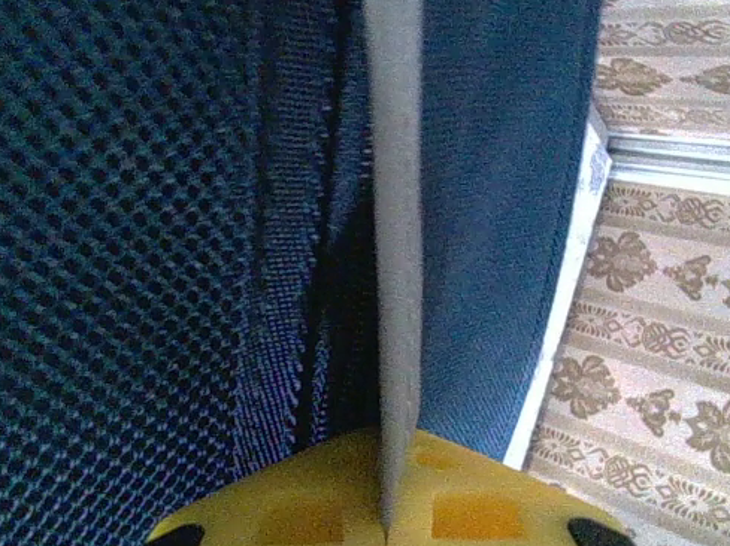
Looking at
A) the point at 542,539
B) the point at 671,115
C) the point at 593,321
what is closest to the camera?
the point at 542,539

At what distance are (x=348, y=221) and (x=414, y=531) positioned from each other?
0.049 metres

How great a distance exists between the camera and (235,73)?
0.077m

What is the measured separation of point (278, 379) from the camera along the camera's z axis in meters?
0.097

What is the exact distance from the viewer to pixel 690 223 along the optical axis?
0.599m

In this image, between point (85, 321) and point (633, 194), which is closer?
point (85, 321)

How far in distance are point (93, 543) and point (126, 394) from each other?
0.075ft

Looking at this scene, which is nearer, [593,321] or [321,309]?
[321,309]

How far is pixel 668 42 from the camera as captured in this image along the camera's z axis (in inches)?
17.09

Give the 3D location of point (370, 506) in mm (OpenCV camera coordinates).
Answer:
(1, 27, 69)

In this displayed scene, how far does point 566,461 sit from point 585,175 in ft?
0.976

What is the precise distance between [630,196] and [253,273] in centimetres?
64.0

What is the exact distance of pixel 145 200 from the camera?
0.074 metres

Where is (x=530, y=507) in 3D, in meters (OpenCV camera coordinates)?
(0.019, 0.027, 0.068)

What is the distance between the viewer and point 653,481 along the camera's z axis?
0.563 meters

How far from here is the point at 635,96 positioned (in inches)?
20.96

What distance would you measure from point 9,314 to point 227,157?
0.033 meters

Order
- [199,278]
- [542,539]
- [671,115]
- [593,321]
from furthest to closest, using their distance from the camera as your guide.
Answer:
1. [593,321]
2. [671,115]
3. [199,278]
4. [542,539]

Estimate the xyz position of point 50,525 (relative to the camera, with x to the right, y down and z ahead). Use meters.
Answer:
(-0.042, 0.034, 0.079)

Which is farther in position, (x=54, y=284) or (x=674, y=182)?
(x=674, y=182)

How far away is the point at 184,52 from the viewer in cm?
7.2

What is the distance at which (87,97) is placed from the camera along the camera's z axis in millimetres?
66
